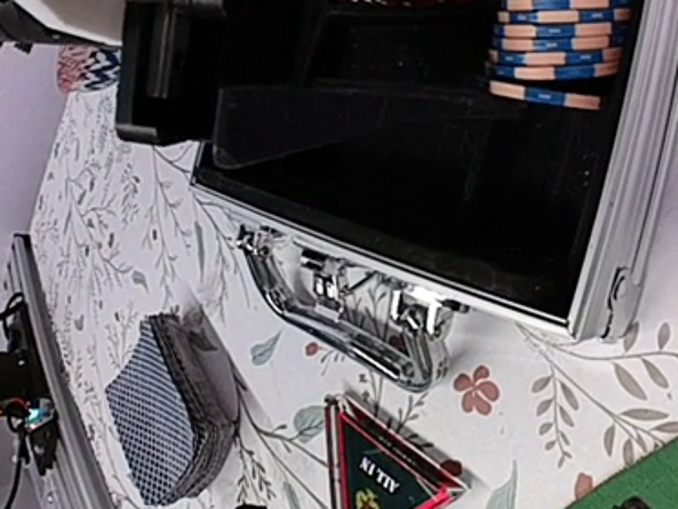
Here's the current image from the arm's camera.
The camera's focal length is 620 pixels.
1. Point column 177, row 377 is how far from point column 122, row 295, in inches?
5.8 in
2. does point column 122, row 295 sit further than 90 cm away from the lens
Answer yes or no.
No
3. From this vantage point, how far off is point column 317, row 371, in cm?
25.4 cm
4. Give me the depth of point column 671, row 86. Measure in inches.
5.4 in
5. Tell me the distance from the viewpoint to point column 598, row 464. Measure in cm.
15.9 cm
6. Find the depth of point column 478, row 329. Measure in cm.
19.6 cm
